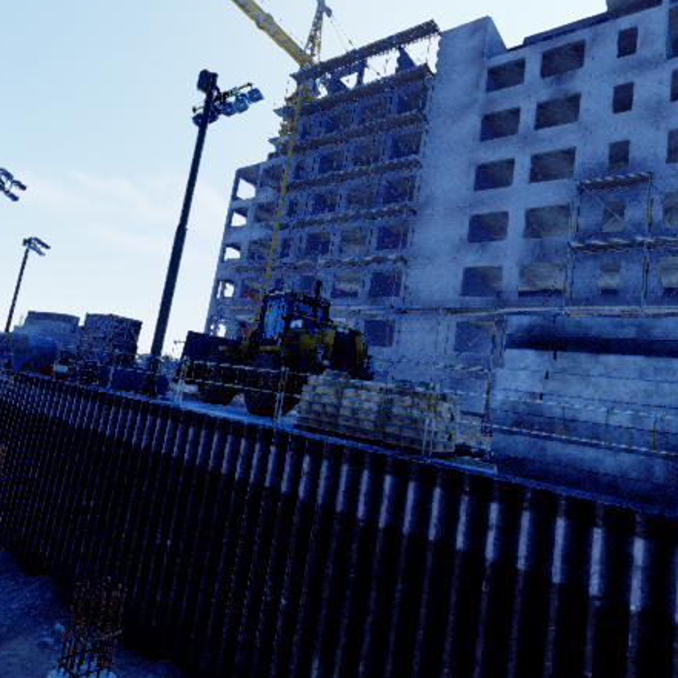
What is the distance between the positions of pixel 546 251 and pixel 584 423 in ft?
88.3

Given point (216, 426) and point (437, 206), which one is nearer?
point (216, 426)

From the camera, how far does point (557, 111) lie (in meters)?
35.8

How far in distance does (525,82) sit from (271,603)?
37.8m

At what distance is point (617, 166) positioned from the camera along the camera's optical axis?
113 feet

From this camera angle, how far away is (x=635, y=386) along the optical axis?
759cm

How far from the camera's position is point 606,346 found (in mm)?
8522

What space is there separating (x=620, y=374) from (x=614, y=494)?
6.08 feet

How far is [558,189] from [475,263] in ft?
23.3

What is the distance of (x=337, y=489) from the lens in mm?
9895

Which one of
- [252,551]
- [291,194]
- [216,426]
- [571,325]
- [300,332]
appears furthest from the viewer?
[291,194]

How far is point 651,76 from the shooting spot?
30.1 meters

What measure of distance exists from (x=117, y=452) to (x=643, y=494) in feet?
44.1

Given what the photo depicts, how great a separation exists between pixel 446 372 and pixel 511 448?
1046 inches

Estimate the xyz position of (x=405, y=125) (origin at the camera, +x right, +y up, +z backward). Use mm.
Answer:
(5583, 18025, -40970)

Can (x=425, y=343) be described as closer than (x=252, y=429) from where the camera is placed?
No

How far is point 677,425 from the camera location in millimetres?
7190

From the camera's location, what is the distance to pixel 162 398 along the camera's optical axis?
15440mm

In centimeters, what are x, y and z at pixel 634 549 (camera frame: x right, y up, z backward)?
(400, -284, -666)

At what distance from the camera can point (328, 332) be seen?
14.3m

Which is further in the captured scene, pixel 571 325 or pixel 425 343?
pixel 425 343

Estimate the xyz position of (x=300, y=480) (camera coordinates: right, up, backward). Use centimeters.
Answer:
(-80, -297, -1045)

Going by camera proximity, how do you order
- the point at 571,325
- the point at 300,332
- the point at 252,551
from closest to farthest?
the point at 571,325, the point at 252,551, the point at 300,332
